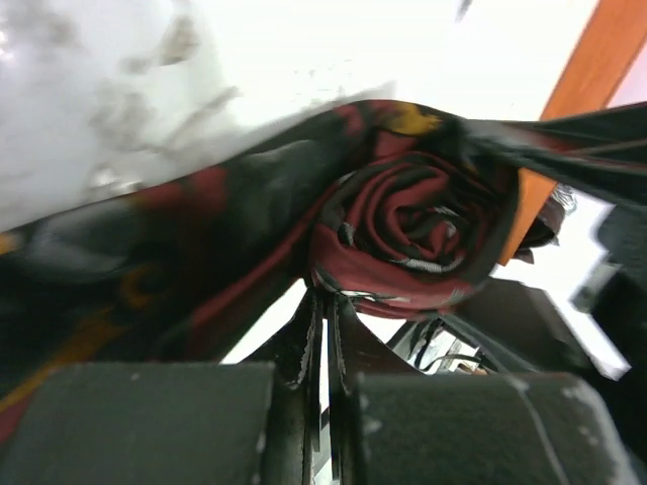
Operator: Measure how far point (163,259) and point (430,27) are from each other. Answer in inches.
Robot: Around 4.9 in.
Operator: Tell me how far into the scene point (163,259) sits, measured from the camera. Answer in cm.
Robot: Around 8.7 cm.
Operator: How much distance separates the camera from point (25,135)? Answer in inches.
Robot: Around 2.4 in.
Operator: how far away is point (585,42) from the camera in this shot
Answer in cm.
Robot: Around 39.8 cm.
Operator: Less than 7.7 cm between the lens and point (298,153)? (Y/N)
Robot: N.
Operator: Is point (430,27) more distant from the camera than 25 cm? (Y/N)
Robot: N.
